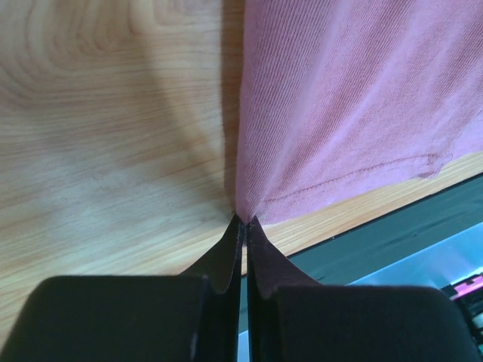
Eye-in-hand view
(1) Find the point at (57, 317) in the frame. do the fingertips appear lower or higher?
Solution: higher
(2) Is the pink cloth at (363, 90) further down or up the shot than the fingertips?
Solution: up
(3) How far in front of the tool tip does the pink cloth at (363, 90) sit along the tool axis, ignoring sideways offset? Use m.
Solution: 0.016
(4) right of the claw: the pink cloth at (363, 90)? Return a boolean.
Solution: true
